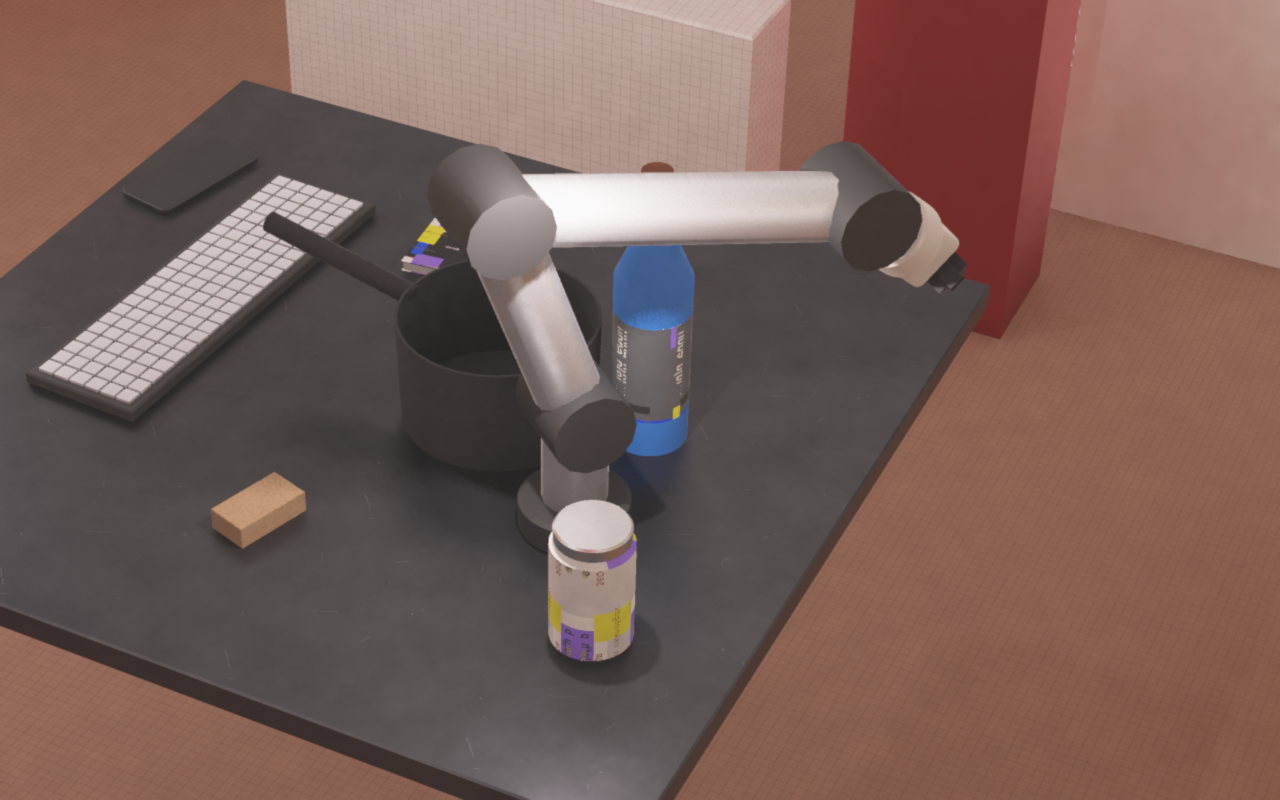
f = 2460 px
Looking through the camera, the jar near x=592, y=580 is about 2.1 metres away.
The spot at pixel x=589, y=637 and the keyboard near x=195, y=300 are 0.7 metres apart.
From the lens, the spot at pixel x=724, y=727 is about 3.2 metres away.
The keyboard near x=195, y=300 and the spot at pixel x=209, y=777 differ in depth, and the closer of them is the keyboard near x=195, y=300.
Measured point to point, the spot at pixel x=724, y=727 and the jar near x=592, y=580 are 1.2 metres apart.
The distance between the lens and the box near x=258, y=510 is 2.3 metres.
